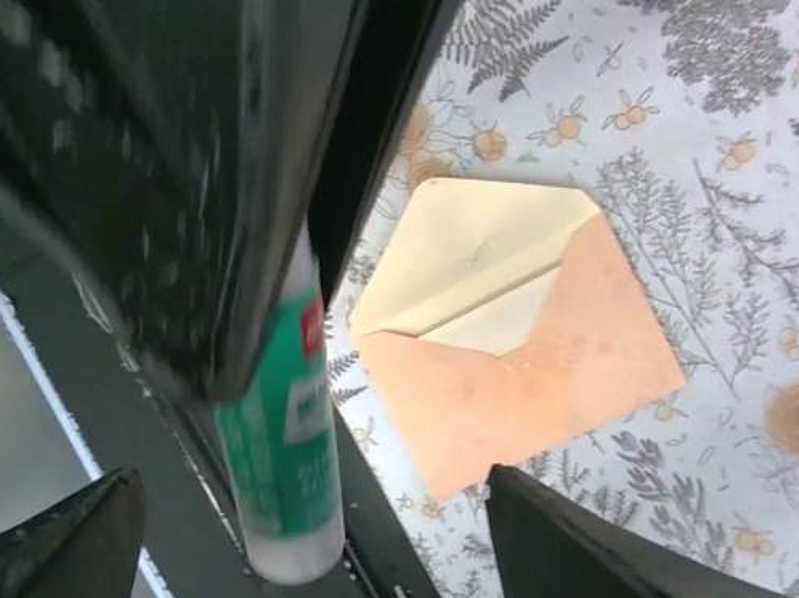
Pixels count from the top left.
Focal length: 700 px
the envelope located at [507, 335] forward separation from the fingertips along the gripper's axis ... 0.207 m.
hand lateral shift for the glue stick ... 0.006 m left.
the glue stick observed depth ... 0.106 m.
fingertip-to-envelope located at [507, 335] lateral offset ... 0.113 m right.
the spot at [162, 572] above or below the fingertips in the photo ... Below.
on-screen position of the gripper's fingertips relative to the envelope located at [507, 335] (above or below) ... Below.
